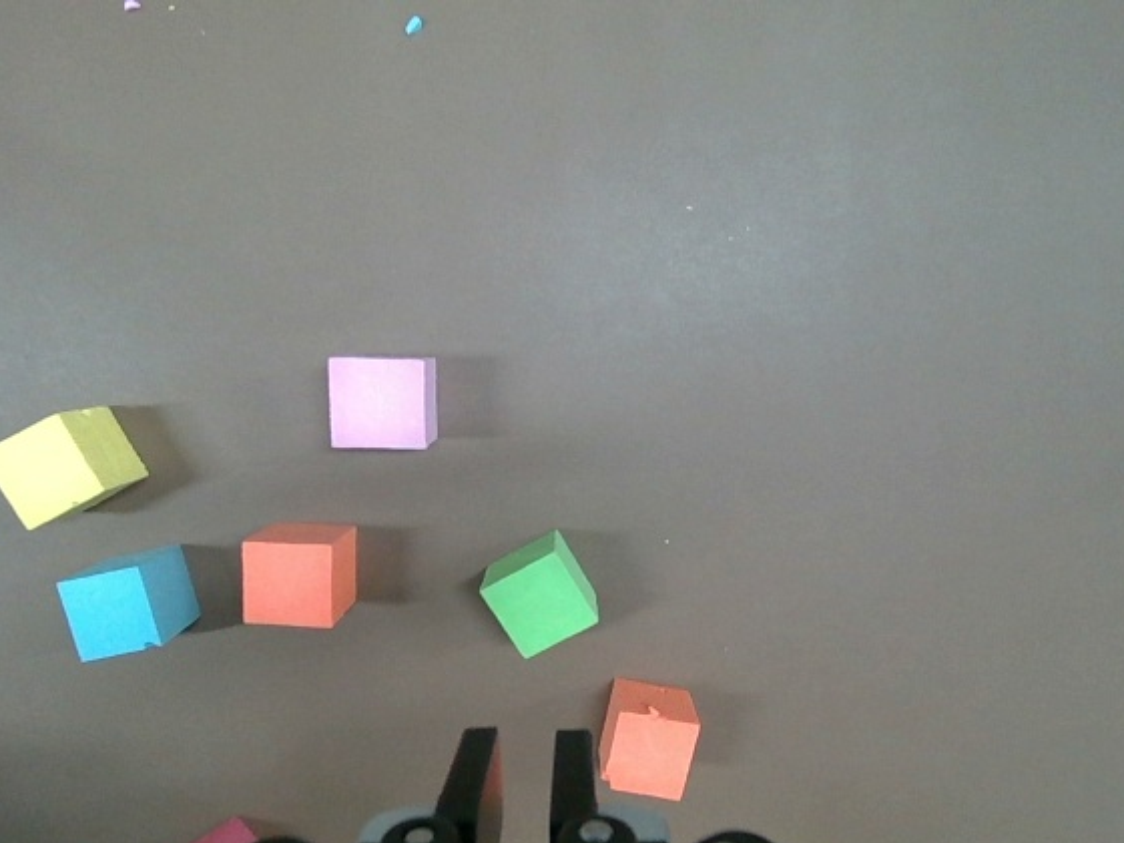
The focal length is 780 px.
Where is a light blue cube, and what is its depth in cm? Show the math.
Position in the image: (129, 603)
Edges: (117, 559), (143, 650)
Apparent size = √((143 − 117)² + (650 − 559)²) = 95 px
Physical size ≈ 6.6 cm
Distance from the camera = focal length × physical size ÷ apparent size = 780 × 6.6 ÷ 95 = 54.2 cm
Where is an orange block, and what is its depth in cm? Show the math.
Position in the image: (300, 563)
Edges: (243, 573), (355, 577)
Apparent size = √((355 − 243)² + (577 − 573)²) = 112 px
Physical size ≈ 7.7 cm
Distance from the camera = focal length × physical size ÷ apparent size = 780 × 7.7 ÷ 112 = 53.6 cm
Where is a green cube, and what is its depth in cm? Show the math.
Position in the image: (540, 597)
Edges: (515, 553), (565, 640)
Apparent size = √((565 − 515)² + (640 − 553)²) = 100 px
Physical size ≈ 7.1 cm
Distance from the camera = focal length × physical size ÷ apparent size = 780 × 7.1 ÷ 100 = 55.4 cm
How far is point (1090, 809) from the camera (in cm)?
63.5
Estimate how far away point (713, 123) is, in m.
0.534
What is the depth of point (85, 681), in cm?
60.2
